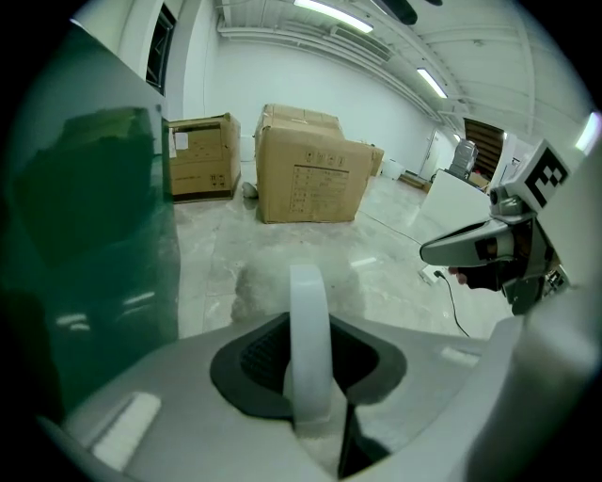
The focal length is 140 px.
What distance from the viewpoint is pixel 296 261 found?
21.10 inches

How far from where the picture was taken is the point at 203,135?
0.57 metres

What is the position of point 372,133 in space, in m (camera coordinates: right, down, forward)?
(1.663, -2.609, 2.693)

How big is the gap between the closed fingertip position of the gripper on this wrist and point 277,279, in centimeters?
36.8

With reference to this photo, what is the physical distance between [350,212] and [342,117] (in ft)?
9.70

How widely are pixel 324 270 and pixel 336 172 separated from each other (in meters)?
0.45

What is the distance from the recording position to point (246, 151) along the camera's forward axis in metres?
1.95

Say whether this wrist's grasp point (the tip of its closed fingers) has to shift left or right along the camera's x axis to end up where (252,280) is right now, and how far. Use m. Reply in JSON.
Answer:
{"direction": "left", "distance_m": 0.170}

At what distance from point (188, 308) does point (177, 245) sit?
0.23 m

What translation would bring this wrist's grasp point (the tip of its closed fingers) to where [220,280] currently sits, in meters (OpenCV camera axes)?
(-0.273, 0.069, 0.306)

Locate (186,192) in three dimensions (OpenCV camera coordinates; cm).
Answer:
(-75.6, -32.7, 75.1)

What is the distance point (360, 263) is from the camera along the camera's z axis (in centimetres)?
57.6

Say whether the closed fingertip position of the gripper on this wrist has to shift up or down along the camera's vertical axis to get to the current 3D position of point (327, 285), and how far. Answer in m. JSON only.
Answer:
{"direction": "down", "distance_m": 0.095}

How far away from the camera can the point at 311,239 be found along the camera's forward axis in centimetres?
65.5

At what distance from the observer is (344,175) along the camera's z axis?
2.067ft

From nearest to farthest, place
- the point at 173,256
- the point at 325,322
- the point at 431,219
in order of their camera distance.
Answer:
the point at 325,322 < the point at 173,256 < the point at 431,219

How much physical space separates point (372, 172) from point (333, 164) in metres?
2.80

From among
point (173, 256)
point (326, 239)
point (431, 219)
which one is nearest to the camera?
point (173, 256)

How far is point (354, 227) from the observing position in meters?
0.81

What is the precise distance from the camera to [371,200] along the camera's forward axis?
4.208ft

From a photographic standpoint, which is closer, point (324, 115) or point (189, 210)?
point (189, 210)

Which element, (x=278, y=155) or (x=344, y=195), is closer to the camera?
(x=278, y=155)

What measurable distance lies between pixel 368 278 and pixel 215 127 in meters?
1.05

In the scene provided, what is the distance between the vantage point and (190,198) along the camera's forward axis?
782mm

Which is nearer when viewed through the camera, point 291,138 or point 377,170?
point 291,138

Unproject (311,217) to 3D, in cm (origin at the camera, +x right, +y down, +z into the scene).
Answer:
(5.1, -13.0, 74.9)

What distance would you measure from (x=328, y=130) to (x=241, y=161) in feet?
6.00
